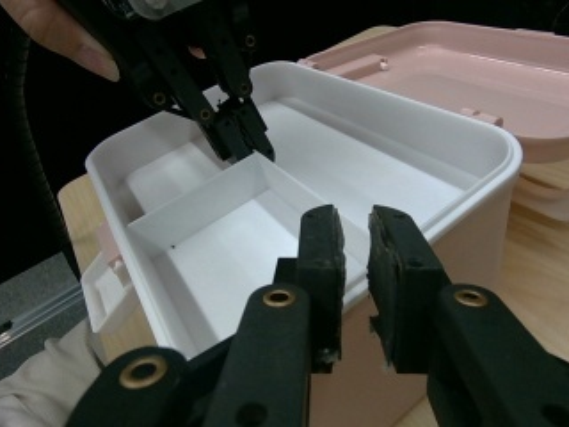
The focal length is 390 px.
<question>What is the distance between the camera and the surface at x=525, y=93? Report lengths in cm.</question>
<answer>25.4 centimetres</answer>
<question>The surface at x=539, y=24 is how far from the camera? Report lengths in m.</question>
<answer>1.509 metres</answer>
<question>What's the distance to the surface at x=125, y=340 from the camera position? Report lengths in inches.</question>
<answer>11.9 inches</answer>
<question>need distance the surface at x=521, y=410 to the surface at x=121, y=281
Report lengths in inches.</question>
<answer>6.5 inches</answer>
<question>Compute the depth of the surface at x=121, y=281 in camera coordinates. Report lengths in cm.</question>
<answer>17.6 centimetres</answer>
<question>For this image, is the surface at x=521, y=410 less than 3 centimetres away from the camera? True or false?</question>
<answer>False</answer>
